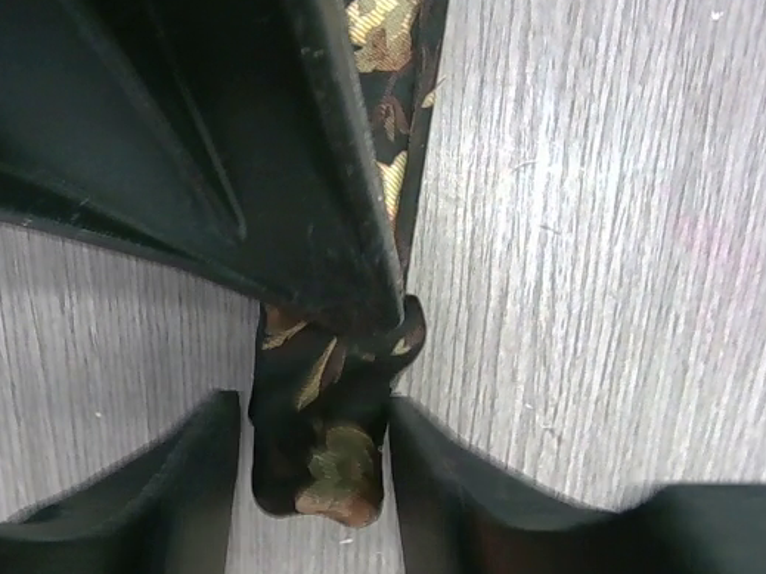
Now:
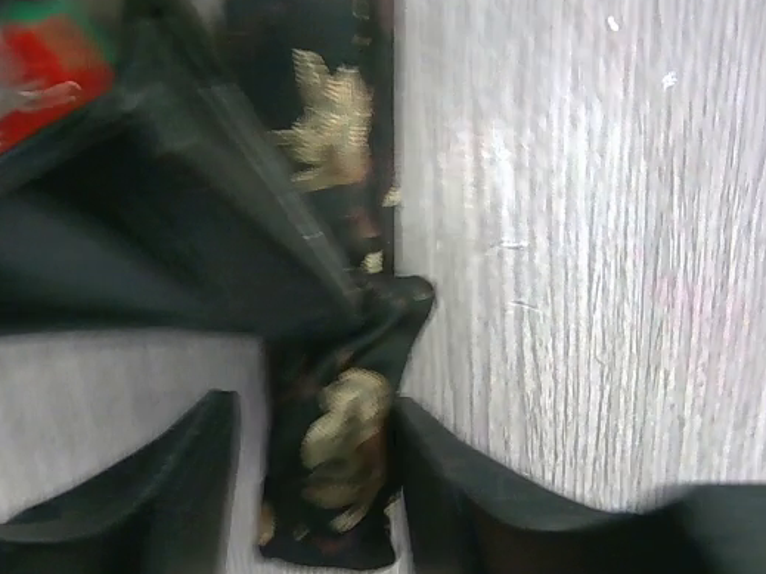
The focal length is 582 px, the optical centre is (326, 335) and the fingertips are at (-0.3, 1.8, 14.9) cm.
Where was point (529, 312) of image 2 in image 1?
[552, 237]
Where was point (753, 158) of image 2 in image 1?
out of view
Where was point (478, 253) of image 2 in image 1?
[511, 170]
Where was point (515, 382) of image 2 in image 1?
[530, 309]
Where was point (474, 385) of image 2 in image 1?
[490, 308]
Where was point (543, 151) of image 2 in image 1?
[587, 73]
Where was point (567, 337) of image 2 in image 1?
[586, 267]
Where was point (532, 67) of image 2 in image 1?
out of view
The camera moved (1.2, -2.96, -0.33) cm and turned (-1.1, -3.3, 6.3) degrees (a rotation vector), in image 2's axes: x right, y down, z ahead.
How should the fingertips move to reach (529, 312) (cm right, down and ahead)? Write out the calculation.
Same point in image 1: (552, 237)
Lens distortion: small
Corrected for the turn = (552, 237) rotated by (1.1, 3.3, -6.3) degrees = (579, 196)
Parallax in y = 196 - 312 = -116 px
Pixels from centre = 196 - 335 = -139 px
Depth = (focal length × move down - pixels from centre × move ahead) / parallax = (582 × (-2.96) - (-139) × (-0.33)) / (-116) = (-1722.72 - 45.87) / (-116) = -1768.59 / (-116) = 15.2 cm
Right of the camera = (x - centre x) × depth / focal length = (529 - 326) × 15.2 / 582 = 5.3 cm
Down from the camera = (y - centre y) × depth / focal length = (312 - 335) × 15.2 / 582 = -0.6 cm
Offset = (right, down, depth) - fingertips = (5.3, -0.6, 15.2) - (-0.3, 1.8, 14.9) = (5.6, -2.4, 0.3) cm
Is that point where the fingertips would close? no
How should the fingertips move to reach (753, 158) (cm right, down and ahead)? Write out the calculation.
Same point in image 1: out of view, so can't triangulate
Estimated depth ≈ 13.8 cm
Right of the camera ≈ 10.3 cm
Down from the camera ≈ -4.3 cm
Offset = (right, down, depth) - fingertips = (10.3, -4.3, 13.8) - (-0.3, 1.8, 14.9) = (10.6, -6.1, -1.1) cm
Is that point where the fingertips would close? no
